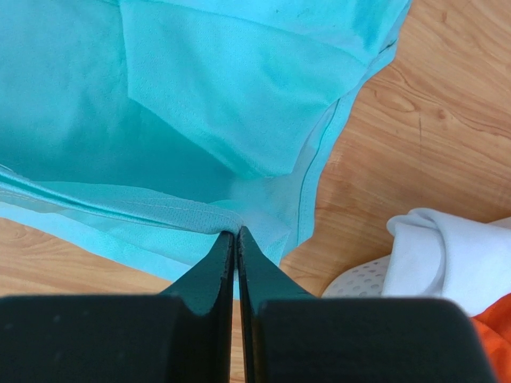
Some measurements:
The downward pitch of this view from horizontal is 69 degrees.
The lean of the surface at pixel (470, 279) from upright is 83 degrees.
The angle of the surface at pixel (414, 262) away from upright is 55 degrees.
